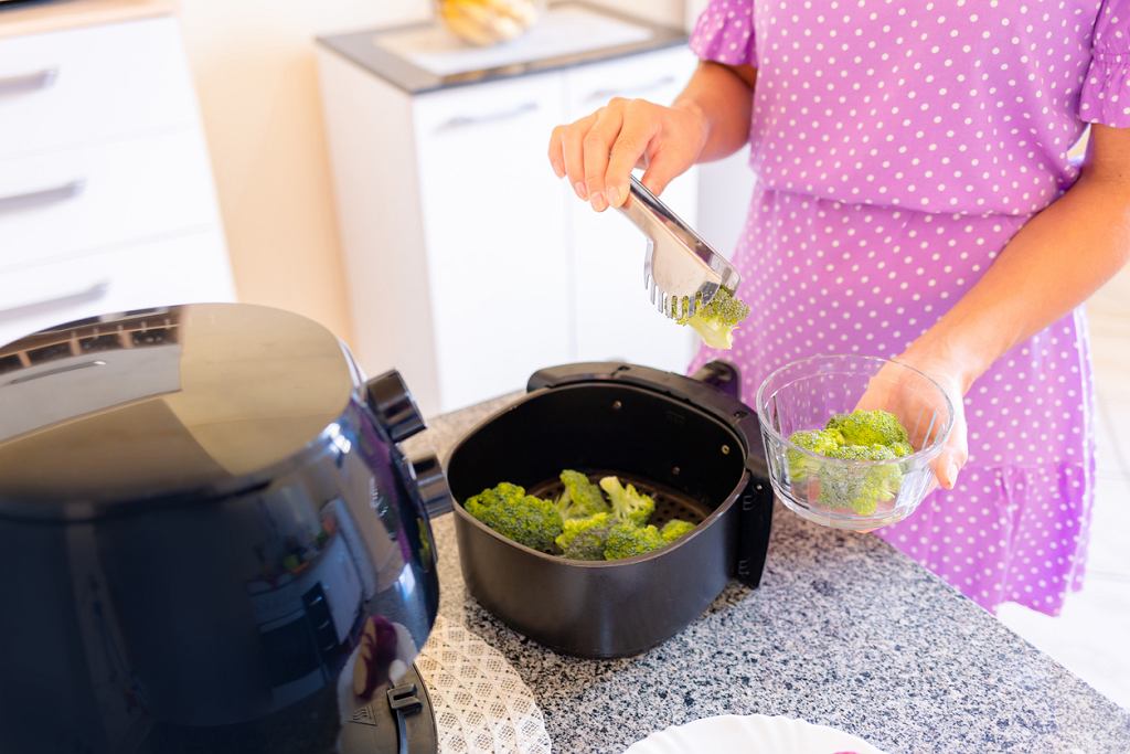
the broccoli piece in basket seen at (518, 516) distance from viewpoint: 117 centimetres
real distance the black air fryer basket seen at (642, 453) to the clear glass bowl seen at (841, 476): 23 centimetres
camera range to the white kitchen cabinet seen at (492, 234): 256 centimetres
the metal tongs distance to camera: 116 centimetres
distance between the white kitchen cabinet seen at (492, 234) and the metal tongs seen at (675, 257): 142 centimetres
depth at the clear glass bowl: 111 centimetres
deeper object, the spot at pixel (830, 151) vs the spot at pixel (342, 236): the spot at pixel (342, 236)
